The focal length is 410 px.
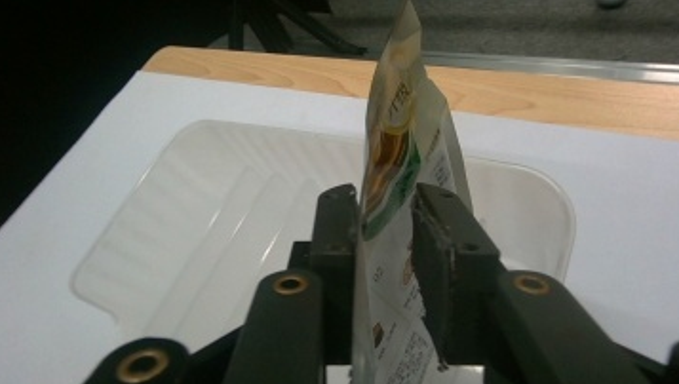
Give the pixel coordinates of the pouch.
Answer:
(400, 149)

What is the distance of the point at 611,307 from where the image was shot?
0.663ft

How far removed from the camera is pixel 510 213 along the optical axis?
0.608 ft

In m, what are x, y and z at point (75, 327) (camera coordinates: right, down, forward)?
(-0.215, 0.111, 0.338)

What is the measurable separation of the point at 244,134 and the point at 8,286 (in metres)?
0.330

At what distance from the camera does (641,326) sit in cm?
19.3

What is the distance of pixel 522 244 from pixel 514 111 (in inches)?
5.58

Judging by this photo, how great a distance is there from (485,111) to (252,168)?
0.603 feet

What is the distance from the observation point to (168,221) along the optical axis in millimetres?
271

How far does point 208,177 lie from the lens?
0.287 metres

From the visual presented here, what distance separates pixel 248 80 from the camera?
0.467 meters

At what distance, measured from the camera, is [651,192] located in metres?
0.223

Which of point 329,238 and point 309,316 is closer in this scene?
point 309,316

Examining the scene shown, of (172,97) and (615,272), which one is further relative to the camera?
(172,97)

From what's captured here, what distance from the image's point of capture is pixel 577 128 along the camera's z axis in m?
0.261

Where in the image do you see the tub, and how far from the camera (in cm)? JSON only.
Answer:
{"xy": [204, 206], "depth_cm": 28.9}

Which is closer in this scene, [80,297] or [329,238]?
[329,238]

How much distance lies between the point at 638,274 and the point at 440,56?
120.2 cm

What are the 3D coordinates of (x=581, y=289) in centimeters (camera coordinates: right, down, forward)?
(12.6, 5.1, 21.2)
